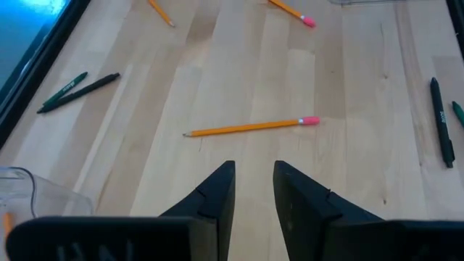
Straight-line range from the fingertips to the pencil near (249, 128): 24.4 cm.
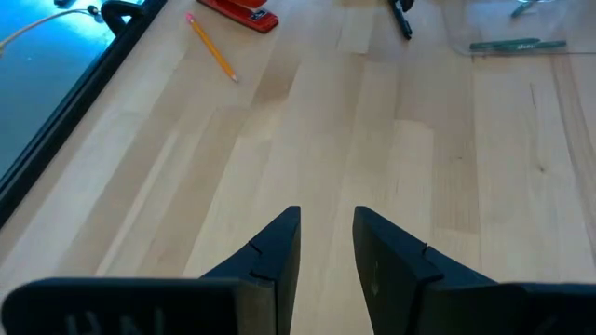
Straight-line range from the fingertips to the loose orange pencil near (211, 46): 44.8 cm.
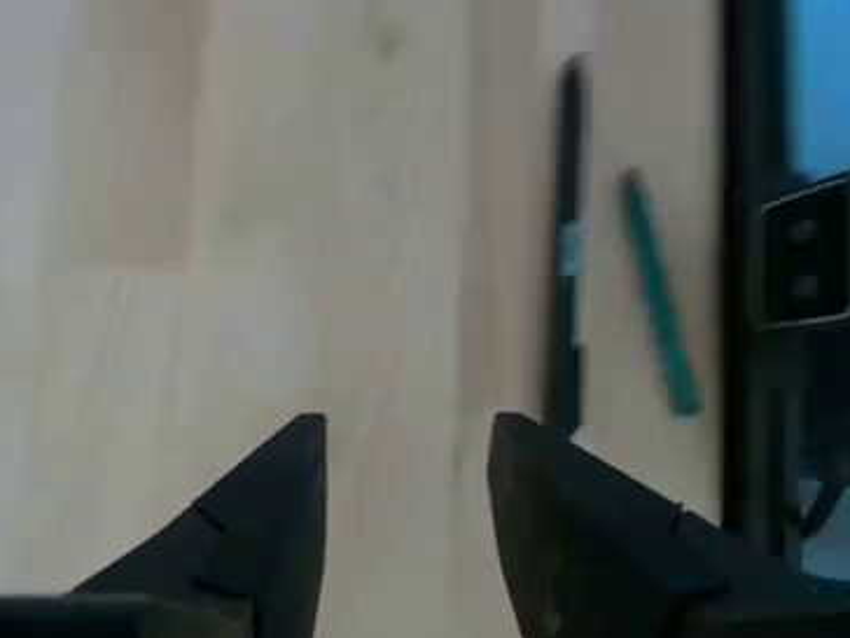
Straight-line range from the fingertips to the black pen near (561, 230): 17.9 cm.
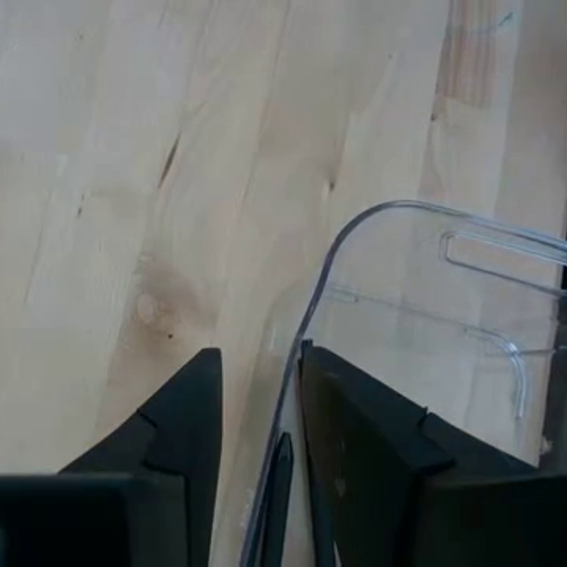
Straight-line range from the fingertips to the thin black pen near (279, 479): 16.0 cm.
